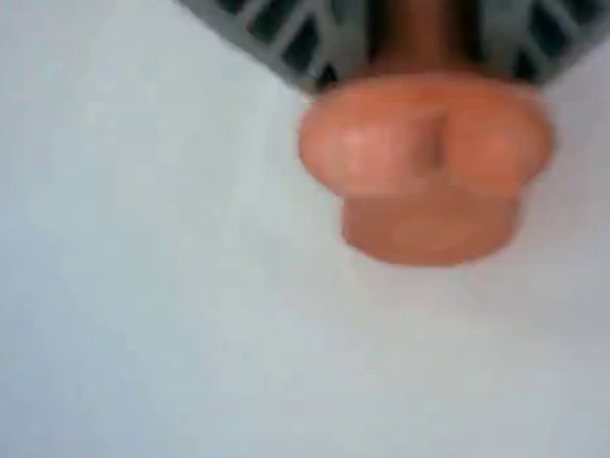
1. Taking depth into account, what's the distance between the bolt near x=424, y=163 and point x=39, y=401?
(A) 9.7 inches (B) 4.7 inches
B
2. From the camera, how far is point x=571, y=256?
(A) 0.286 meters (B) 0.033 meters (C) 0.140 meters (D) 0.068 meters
C
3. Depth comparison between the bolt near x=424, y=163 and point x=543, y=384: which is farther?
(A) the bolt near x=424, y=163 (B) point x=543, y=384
B
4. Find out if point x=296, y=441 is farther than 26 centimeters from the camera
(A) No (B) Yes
A
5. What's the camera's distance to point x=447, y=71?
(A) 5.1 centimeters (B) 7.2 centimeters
B
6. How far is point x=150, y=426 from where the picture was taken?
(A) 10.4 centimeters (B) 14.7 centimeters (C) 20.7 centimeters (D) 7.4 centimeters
B
